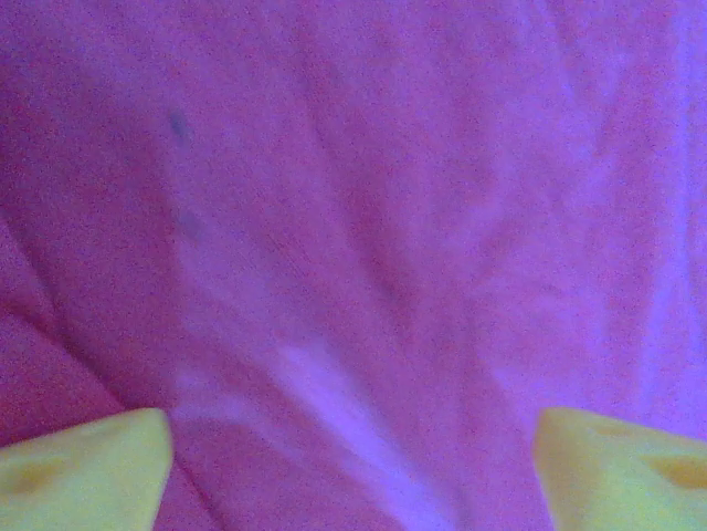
What's the depth of the spot at x=263, y=461 in this frame?
4.3in
Going by depth from the camera, is the spot at x=97, y=371 the nearer one relative to the spot at x=602, y=278? Answer yes or no.
Yes
closer to camera: the spot at x=500, y=209 or the spot at x=107, y=228?
The spot at x=107, y=228
From the camera, how far is the spot at x=552, y=351?
5.4in
I'm wondering how far the spot at x=97, y=371 is from the spot at x=263, y=461.
1.8in
The spot at x=500, y=209 is how far from the spot at x=552, y=351?
2.2in
Estimate the camera's range to the spot at x=477, y=387.
5.1in
